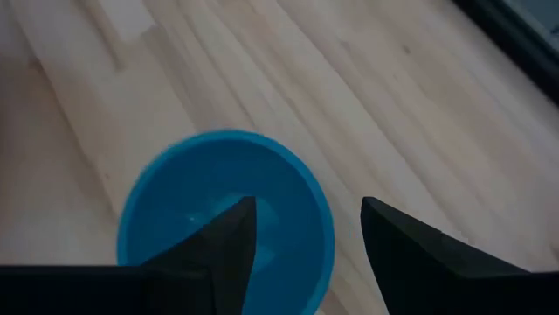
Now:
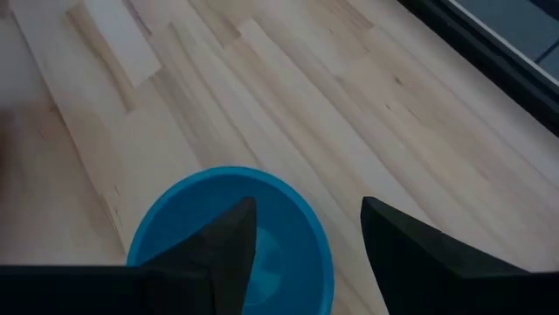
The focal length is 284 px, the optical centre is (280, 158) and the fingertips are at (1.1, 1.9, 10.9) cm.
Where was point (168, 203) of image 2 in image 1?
[161, 168]
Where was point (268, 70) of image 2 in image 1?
[270, 31]
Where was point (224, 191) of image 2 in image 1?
[221, 155]
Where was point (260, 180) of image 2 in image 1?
[260, 145]
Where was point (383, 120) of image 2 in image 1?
[388, 90]
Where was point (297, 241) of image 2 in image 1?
[297, 211]
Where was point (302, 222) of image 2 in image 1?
[305, 190]
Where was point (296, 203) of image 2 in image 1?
[298, 170]
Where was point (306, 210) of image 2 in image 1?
[308, 178]
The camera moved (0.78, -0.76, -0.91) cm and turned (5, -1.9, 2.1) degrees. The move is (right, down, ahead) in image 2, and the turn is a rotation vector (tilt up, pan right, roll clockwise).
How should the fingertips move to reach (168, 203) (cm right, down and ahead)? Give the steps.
In image 1: (161, 168)
Lens distortion: small
Without the rotation = (161, 168) rotated by (-5, 1.9, -2.1) degrees = (172, 197)
Parallax in y = 197 - 203 = -6 px, too small to triangulate
Depth ≈ 22.3 cm
Right of the camera = (x - centre x) · depth / focal length = (168 - 280) · 22.3 / 284 = -8.8 cm
Down from the camera = (y - centre y) · depth / focal length = (203 - 158) · 22.3 / 284 = 3.5 cm
From the fingertips = (right, down, depth) - fingertips = (-8.8, 3.5, 22.3) - (1.1, 1.9, 10.9) = (-9.9, 1.6, 11.4) cm
Would closing now pinch that exact spot? no
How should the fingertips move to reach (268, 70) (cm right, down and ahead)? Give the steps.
In image 1: (270, 31)
Lens distortion: small
Without the rotation = (270, 31) rotated by (-5, 1.9, -2.1) degrees = (276, 60)
Parallax in y = 60 - 70 = -10 px
Pixels from centre = 60 - 158 = -98 px
Depth = (focal length · move down - pixels from centre · move ahead) / parallax = (284 · (-0.76) - (-98) · (-0.91)) / (-10) = (-215.84 - 89.18) / (-10) = -305.02 / (-10) = 30.5 cm
Right of the camera = (x - centre x) · depth / focal length = (268 - 280) · 30.5 / 284 = -1.3 cm
Down from the camera = (y - centre y) · depth / focal length = (70 - 158) · 30.5 / 284 = -9.5 cm
From the fingertips = (right, down, depth) - fingertips = (-1.3, -9.5, 30.5) - (1.1, 1.9, 10.9) = (-2.4, -11.4, 19.6) cm
Would closing now pinch that exact spot? no
